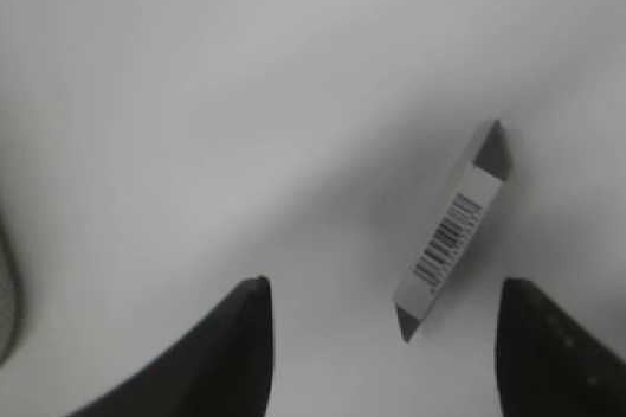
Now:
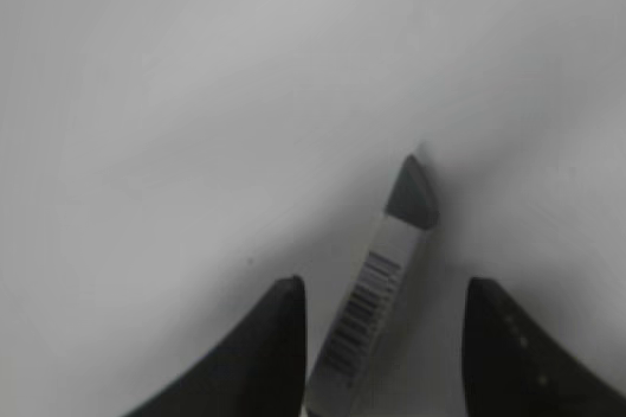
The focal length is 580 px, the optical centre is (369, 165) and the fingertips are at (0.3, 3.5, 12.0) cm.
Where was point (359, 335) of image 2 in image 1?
[443, 256]
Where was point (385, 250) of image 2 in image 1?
[469, 193]
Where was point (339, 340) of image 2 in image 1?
[426, 258]
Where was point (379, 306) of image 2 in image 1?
[461, 235]
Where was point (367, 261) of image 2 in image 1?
[454, 200]
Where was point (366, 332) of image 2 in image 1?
[449, 255]
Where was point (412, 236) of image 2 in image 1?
[493, 185]
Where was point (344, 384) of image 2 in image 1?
[428, 290]
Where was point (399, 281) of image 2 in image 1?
[480, 218]
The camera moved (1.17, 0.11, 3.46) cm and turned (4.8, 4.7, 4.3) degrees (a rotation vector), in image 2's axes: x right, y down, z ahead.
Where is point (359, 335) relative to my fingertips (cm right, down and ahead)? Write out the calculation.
Match in image 1: (443, 256)
Lens distortion: small
Without the rotation = (443, 256) rotated by (-4.8, -4.7, -4.3) degrees = (404, 302)
Parallax in x = 404 - 359 = 45 px
Pixels from centre = 404 - 369 = 35 px
Depth = (focal length · move right - pixels from centre · move ahead) / parallax = (580 · 1.17 - 35 · 3.46) / 45 = (678.6 - 121.1) / 45 = 557.5 / 45 = 12.4 cm
Right of the camera = (x - centre x) · depth / focal length = (359 - 369) · 12.4 / 580 = -0.2 cm
Down from the camera = (y - centre y) · depth / focal length = (335 - 165) · 12.4 / 580 = 3.6 cm
From the fingertips = (right, down, depth) - fingertips = (-0.2, 3.6, 12.4) - (0.3, 3.5, 12.0) = (-0.5, 0.1, 0.4) cm
Between the fingers? yes
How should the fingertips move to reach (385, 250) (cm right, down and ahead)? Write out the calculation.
Match in image 1: (469, 193)
Lens distortion: small
Without the rotation = (469, 193) rotated by (-4.8, -4.7, -4.3) degrees = (425, 236)
Parallax in x = 425 - 385 = 40 px
Pixels from centre = 425 - 369 = 56 px
Depth = (focal length · move right - pixels from centre · move ahead) / parallax = (580 · 1.17 - 56 · 3.46) / 40 = (678.6 - 193.76) / 40 = 484.84 / 40 = 12.1 cm
Right of the camera = (x - centre x) · depth / focal length = (385 - 369) · 12.1 / 580 = 0.3 cm
Down from the camera = (y - centre y) · depth / focal length = (250 - 165) · 12.1 / 580 = 1.8 cm
From the fingertips = (right, down, depth) - fingertips = (0.3, 1.8, 12.1) - (0.3, 3.5, 12.0) = (0.0, -1.7, 0.1) cm
Between the fingers? maybe
